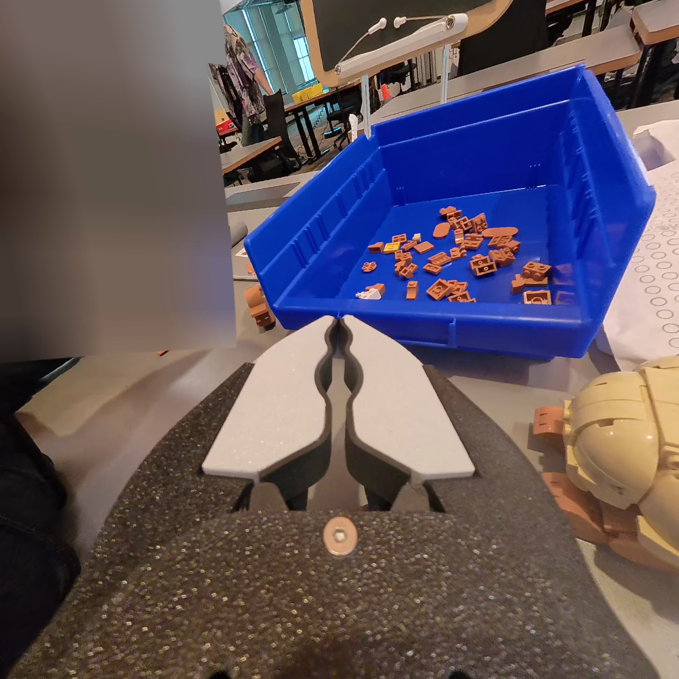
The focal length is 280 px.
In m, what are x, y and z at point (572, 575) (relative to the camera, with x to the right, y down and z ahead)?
(0.040, 0.040, 0.049)

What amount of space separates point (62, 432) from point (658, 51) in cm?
197.9

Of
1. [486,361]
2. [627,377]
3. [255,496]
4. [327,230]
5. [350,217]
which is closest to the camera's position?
[255,496]

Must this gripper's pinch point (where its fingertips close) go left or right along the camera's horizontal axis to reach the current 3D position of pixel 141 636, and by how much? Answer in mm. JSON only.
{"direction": "left", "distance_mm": 27}

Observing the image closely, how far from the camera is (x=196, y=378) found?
0.914 ft

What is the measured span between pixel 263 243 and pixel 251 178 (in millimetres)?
3078

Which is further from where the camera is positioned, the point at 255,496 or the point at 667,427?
the point at 667,427

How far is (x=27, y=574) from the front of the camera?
0.154 m

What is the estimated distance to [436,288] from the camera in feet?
0.816

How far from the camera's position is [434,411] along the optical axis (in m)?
0.079

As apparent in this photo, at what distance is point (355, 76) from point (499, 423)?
0.593 metres

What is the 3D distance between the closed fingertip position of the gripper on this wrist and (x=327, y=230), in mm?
172

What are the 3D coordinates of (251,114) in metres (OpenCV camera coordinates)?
(-0.888, -2.277, 2.877)

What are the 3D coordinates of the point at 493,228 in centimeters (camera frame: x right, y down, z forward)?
(15.7, -11.3, 29.0)

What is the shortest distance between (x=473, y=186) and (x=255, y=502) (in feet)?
1.365

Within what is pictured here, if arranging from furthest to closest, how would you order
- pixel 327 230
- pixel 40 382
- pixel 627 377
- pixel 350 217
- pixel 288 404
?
pixel 40 382 → pixel 350 217 → pixel 327 230 → pixel 627 377 → pixel 288 404

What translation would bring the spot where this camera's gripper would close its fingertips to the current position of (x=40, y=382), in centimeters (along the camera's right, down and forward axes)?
(-38.3, 6.5, 22.2)

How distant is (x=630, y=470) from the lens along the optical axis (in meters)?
0.090

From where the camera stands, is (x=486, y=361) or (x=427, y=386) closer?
(x=427, y=386)

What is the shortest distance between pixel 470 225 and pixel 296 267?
7.60 inches

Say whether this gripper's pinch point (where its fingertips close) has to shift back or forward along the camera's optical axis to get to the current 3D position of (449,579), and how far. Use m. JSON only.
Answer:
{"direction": "back", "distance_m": 0.099}

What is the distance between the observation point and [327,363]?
98 mm

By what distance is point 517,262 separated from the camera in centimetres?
24.9

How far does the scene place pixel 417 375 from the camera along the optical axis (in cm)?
9.1

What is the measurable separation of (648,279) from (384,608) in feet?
0.726

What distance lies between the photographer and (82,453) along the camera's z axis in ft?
0.828

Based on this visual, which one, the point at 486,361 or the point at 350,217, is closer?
the point at 486,361
